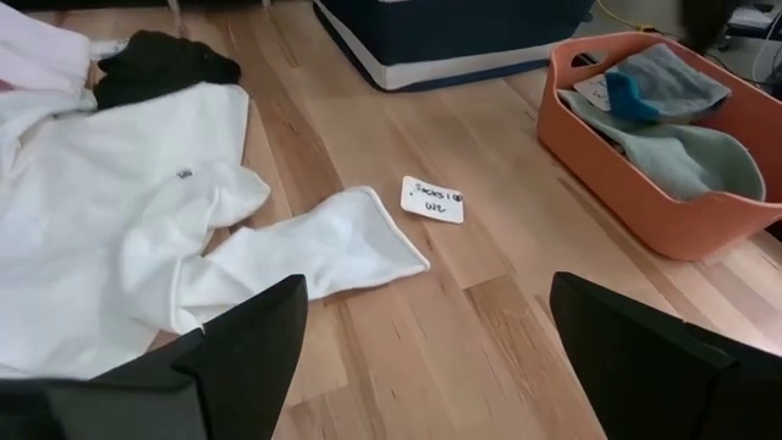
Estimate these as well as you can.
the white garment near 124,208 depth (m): 0.27
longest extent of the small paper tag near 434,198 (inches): 2
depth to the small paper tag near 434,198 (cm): 31
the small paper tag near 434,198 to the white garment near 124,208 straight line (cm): 22
